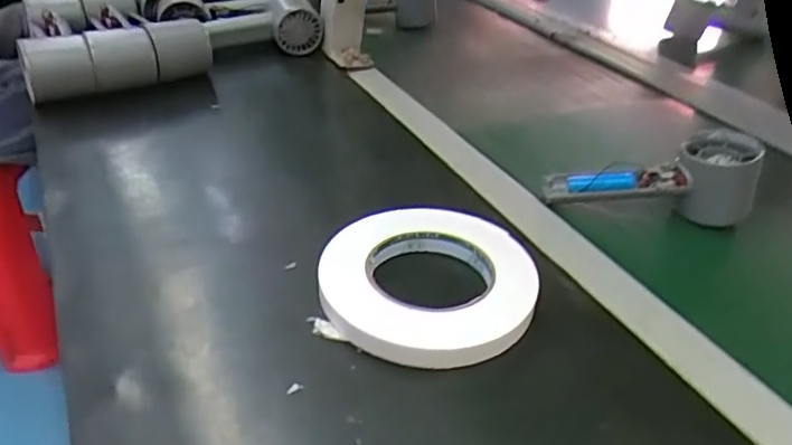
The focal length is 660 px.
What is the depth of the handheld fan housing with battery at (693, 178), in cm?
50.8
